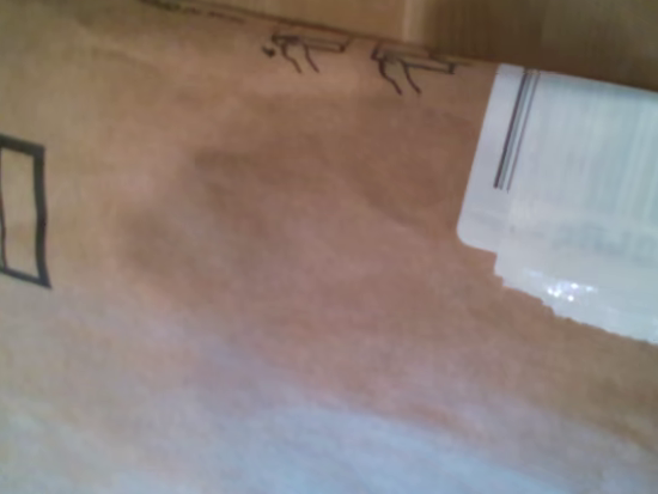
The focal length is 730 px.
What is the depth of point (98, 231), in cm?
17.4
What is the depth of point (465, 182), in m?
0.145
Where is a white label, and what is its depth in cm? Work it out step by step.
Position in the image: (586, 207)
Endpoints: (569, 317), (627, 87)
Size in the image = √((627 − 569)² + (317 − 87)²) = 237 px
Actual size ≈ 4.6 cm
Depth = focal length × actual size / size in the image = 730 × 4.6 / 237 = 14.2 cm
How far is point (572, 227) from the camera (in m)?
0.142
